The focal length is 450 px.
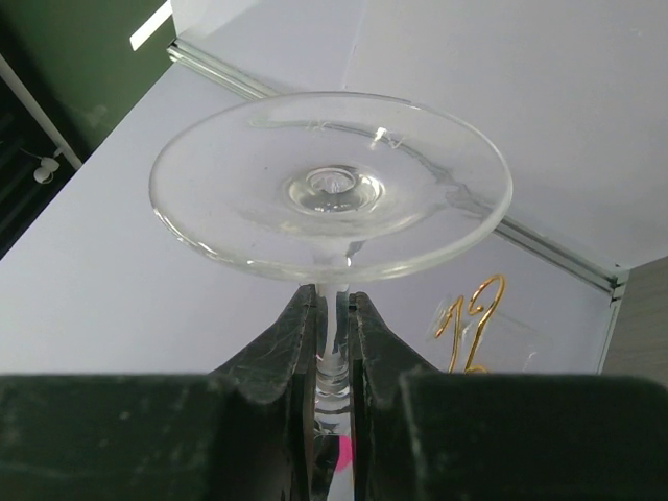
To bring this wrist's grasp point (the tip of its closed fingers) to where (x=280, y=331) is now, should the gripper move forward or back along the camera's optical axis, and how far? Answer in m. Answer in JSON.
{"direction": "back", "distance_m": 0.042}

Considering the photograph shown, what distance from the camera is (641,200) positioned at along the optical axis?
65.2cm

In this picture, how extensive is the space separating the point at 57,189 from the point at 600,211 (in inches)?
83.69

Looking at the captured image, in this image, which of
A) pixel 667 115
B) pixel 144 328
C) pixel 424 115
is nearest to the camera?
pixel 424 115

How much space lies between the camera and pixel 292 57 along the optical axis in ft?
2.455

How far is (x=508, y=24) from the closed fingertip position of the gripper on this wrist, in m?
0.520

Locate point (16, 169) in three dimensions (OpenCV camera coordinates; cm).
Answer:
(-130.3, -33.2, 186.1)

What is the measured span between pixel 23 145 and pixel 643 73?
2.119 metres

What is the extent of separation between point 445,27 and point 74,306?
0.663 m

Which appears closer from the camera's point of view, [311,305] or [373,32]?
[311,305]

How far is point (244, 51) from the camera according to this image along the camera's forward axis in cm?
79.7

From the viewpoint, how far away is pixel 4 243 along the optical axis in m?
1.924

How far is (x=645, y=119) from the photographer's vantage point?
543 mm

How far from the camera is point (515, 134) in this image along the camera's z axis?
2.196ft

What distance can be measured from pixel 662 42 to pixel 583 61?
7.8cm

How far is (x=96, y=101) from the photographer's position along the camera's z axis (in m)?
1.904

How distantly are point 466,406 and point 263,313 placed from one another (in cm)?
70.8

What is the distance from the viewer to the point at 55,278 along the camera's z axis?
698 millimetres

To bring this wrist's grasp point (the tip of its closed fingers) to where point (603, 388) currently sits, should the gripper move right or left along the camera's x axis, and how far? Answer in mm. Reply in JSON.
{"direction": "right", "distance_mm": 21}

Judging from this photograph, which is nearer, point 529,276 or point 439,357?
point 439,357

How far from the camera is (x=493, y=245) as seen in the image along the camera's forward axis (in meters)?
0.848

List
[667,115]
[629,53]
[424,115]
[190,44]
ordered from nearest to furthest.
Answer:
[424,115]
[629,53]
[667,115]
[190,44]

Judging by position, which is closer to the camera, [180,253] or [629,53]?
[629,53]

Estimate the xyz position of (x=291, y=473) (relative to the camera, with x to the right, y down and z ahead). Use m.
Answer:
(-0.007, 0.036, 0.074)

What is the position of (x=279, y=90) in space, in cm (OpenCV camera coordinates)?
(-10.1, -29.7, 83.7)

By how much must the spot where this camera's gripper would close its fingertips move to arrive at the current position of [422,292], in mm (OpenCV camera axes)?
(157, 58, 651)

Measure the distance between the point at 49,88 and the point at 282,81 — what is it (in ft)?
4.371
